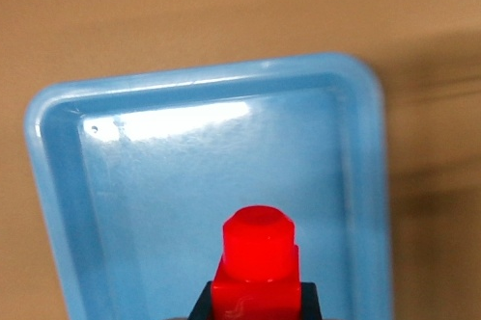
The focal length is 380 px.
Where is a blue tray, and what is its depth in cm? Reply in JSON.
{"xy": [146, 160], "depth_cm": 30.5}
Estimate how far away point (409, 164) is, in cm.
30.1
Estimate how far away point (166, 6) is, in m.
0.279
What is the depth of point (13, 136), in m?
0.304
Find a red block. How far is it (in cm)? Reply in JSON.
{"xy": [255, 287], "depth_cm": 13.0}
